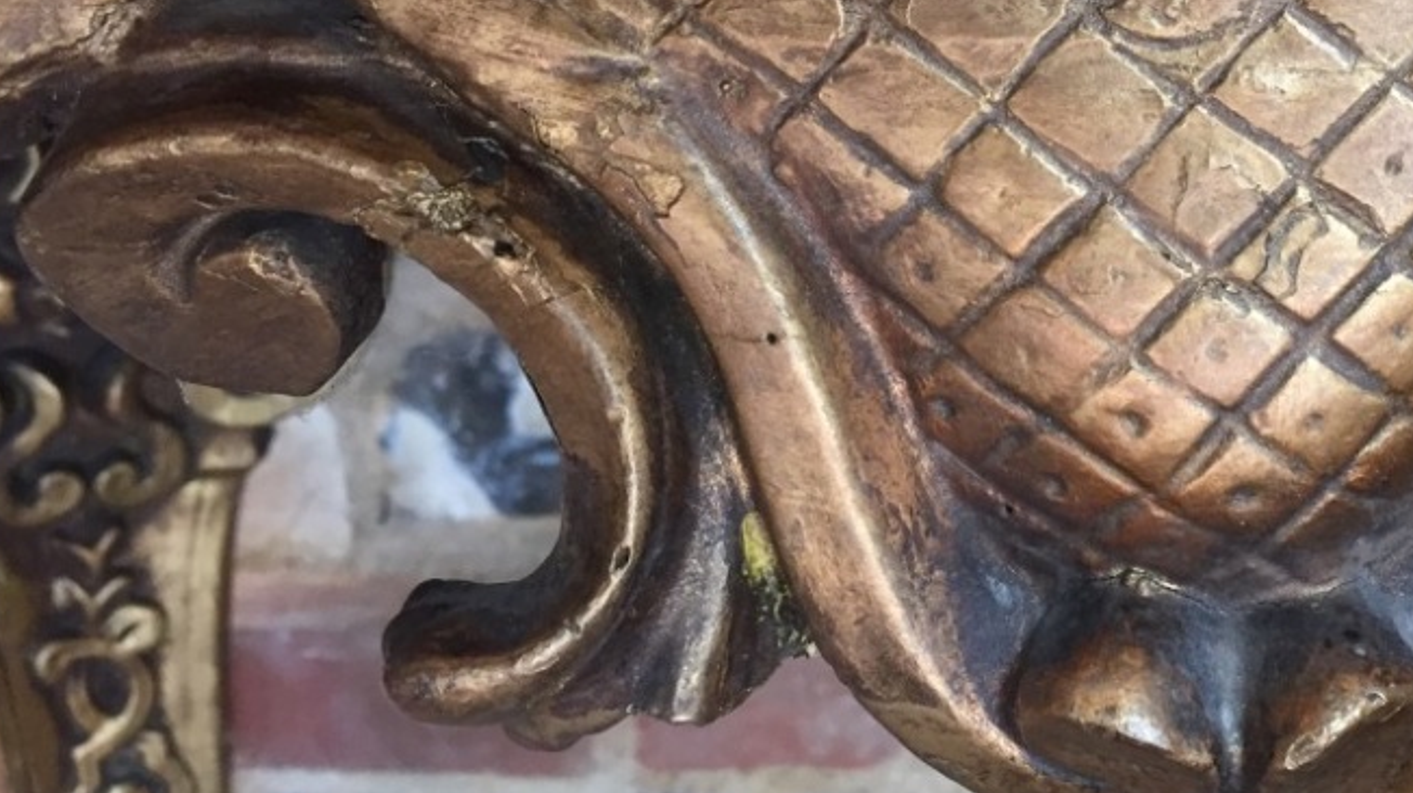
Report the longest visible dimension of the scrolled volute @ (x=295, y=282). (Unit: cm)
10.0 cm.
what is distance of the scrolled volute @ (x=295, y=282) to the camera
(Unit: cm)
31.7 cm.
